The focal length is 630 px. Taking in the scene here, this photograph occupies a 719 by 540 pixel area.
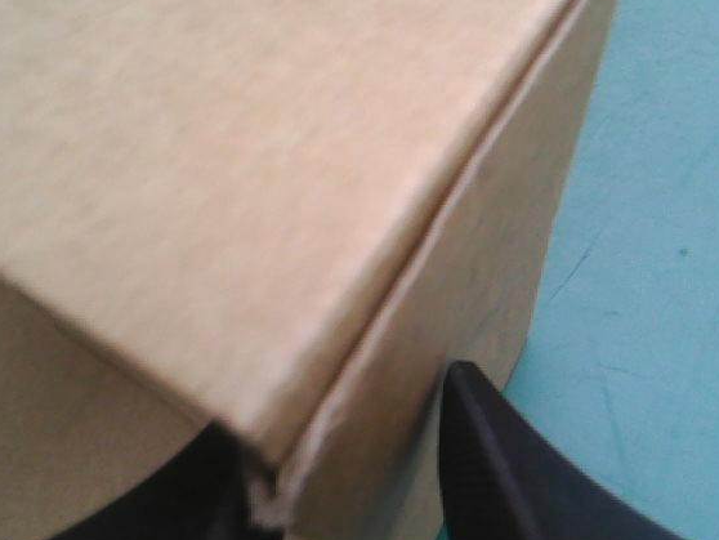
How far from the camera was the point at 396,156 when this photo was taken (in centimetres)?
8.2

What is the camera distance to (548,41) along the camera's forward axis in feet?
0.313

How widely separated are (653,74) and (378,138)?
256 millimetres

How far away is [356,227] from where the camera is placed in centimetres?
7.7

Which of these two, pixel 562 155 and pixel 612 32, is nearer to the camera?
pixel 562 155

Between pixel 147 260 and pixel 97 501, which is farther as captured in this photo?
pixel 97 501

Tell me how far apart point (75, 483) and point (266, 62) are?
24.1 centimetres

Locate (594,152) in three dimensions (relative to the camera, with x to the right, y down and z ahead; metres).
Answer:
(0.105, -0.052, 0.283)

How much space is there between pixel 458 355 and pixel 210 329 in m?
0.071

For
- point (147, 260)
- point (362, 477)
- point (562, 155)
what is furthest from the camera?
point (562, 155)

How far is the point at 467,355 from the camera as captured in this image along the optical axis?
0.463 ft

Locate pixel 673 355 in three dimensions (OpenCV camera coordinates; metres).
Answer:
(0.120, 0.032, 0.246)

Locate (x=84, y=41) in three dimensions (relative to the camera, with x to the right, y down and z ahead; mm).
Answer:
(-42, -35, 97)

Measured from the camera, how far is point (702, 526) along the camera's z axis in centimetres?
22.5

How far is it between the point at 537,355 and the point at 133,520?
0.209 metres

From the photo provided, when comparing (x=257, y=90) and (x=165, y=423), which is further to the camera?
(x=165, y=423)

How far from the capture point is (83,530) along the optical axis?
0.224 feet

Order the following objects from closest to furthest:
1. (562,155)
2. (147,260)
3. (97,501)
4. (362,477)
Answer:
(147,260)
(362,477)
(562,155)
(97,501)

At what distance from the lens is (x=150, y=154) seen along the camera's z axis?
0.086m

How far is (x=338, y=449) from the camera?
82mm

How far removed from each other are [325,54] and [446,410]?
2.47 inches

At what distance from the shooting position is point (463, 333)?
0.418ft

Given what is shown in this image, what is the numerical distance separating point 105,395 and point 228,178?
0.769ft
